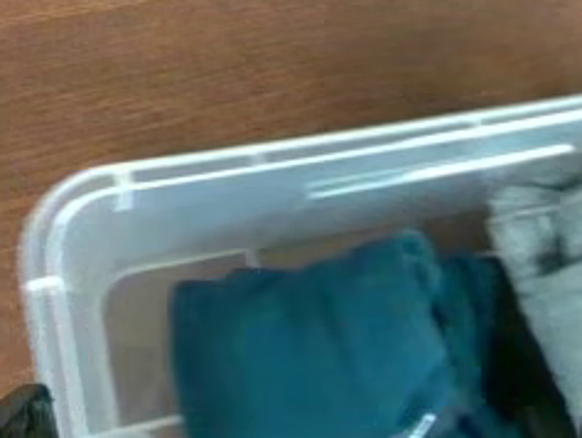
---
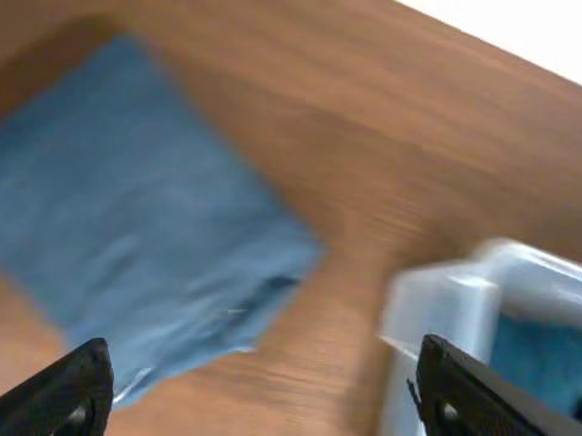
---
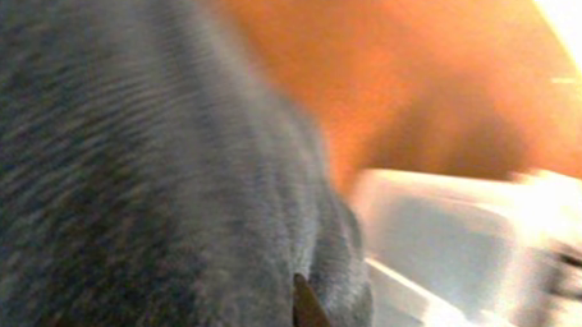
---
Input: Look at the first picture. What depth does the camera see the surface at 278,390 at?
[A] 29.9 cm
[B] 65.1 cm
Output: A
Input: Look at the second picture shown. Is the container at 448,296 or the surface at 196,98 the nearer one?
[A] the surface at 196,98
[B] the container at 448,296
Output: B
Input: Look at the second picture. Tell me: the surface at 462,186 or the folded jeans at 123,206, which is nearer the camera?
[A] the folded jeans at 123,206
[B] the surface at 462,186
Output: A
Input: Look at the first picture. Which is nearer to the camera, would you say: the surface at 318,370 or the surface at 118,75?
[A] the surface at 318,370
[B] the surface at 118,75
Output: A
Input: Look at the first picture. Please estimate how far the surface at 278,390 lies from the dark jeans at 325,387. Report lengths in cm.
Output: 1.7 cm
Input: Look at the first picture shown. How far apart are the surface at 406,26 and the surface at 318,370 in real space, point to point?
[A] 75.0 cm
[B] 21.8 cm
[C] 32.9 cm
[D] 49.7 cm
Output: B
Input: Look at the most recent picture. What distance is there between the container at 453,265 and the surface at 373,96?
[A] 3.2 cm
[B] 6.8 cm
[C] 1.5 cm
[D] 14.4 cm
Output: D
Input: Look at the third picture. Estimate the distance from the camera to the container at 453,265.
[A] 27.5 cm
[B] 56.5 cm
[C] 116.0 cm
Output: A
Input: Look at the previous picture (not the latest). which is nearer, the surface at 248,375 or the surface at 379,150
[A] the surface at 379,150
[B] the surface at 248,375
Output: B
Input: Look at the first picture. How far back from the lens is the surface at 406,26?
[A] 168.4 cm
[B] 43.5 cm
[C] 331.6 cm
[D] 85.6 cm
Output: B
